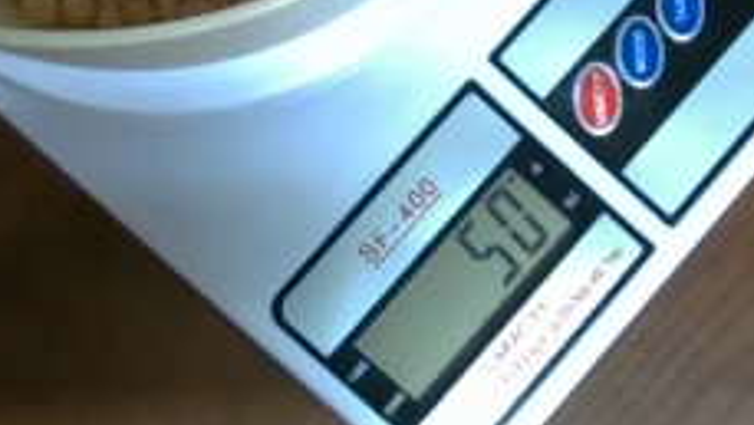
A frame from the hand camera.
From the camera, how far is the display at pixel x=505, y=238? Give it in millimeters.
238
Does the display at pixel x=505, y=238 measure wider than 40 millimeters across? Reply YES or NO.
NO
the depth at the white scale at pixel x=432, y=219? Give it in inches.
9.3
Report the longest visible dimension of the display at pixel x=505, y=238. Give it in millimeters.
52
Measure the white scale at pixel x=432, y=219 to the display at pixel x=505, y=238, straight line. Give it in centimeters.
1.7
